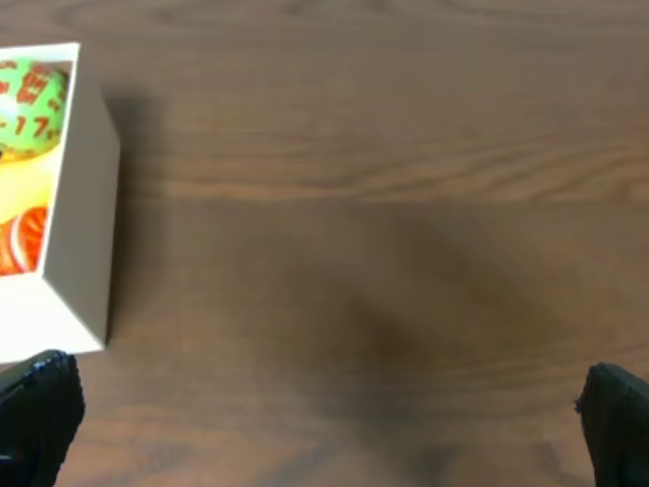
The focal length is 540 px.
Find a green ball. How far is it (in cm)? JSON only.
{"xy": [18, 92], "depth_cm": 33.5}
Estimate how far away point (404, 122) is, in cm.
47.4
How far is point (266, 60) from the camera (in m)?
0.52
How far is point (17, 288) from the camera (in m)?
0.27
